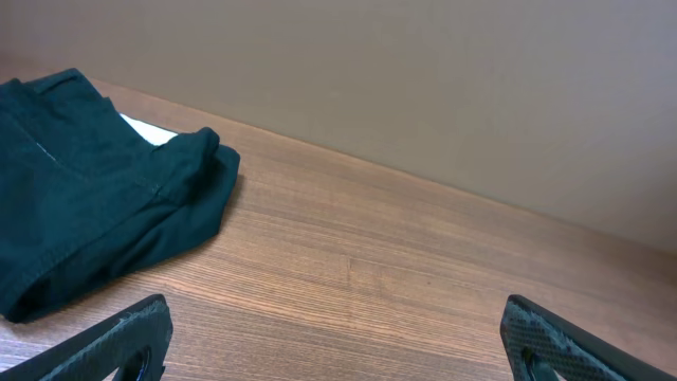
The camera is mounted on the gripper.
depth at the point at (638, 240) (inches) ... 29
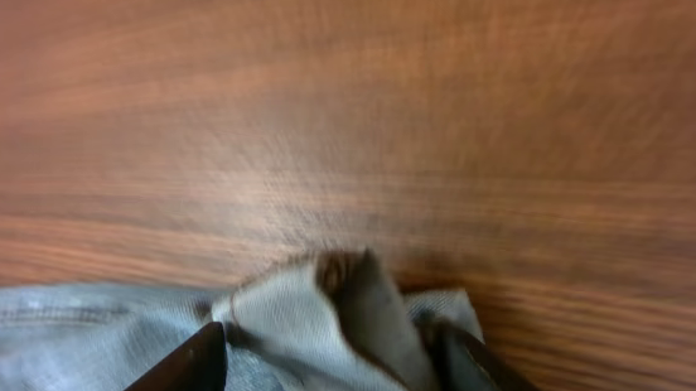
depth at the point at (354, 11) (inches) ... 5
